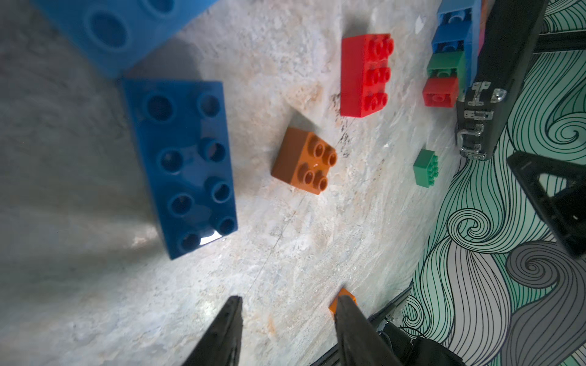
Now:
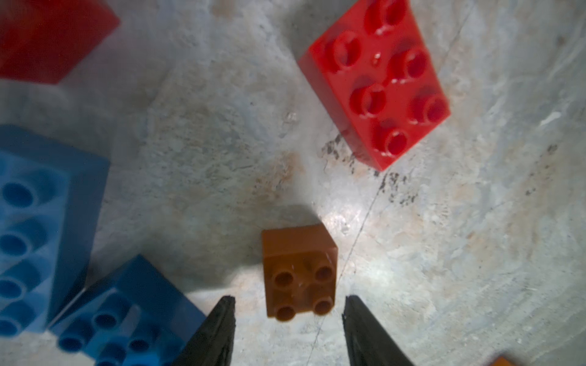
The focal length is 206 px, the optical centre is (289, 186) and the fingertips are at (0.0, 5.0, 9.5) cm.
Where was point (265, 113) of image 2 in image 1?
[321, 51]
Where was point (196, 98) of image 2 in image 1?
[300, 7]
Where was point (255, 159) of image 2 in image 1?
[306, 74]
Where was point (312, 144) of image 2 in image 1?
[329, 89]
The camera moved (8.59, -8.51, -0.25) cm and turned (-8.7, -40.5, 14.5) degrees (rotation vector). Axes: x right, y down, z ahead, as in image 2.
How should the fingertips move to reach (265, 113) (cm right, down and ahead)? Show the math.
Same point in image 1: (321, 51)
Lens distortion: small
Without the rotation = (321, 51) rotated by (8.7, 40.5, -14.5) degrees = (474, -108)
Shift in y = -108 − 113 = -221 px
Pixels from centre = -108 − 186 = -294 px
Depth = (focal length × move down − pixels from centre × move ahead) / shift = (206 × (-8.51) − (-294) × (-0.25)) / (-221) = (-1753.06 − 73.5) / (-221) = -1826.56 / (-221) = 8.3 cm
Right of the camera ≈ -0.9 cm
Down from the camera ≈ -2.7 cm
Offset = (right, down, depth) − fingertips = (-0.9, -2.7, 8.3) − (0.0, 5.0, 9.5) = (-0.9, -7.7, -1.2) cm
If I closed now, would that point be between the fingertips? no
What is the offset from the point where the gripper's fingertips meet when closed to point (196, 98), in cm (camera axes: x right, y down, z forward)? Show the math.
Same point in image 1: (300, 7)
Lens distortion: small
Without the rotation = (300, 7) rotated by (8.7, 40.5, -14.5) degrees = (417, -141)
Shift in y = -141 − 98 = -239 px
Pixels from centre = -141 − 186 = -327 px
Depth = (focal length × move down − pixels from centre × move ahead) / shift = (206 × (-8.51) − (-327) × (-0.25)) / (-239) = (-1753.06 − 81.75) / (-239) = -1834.81 / (-239) = 7.7 cm
Right of the camera ≈ -3.5 cm
Down from the camera ≈ -3.1 cm
Offset = (right, down, depth) − fingertips = (-3.5, -3.1, 7.7) − (0.0, 5.0, 9.5) = (-3.5, -8.1, -1.8) cm
If I closed now, would that point be between the fingertips? no
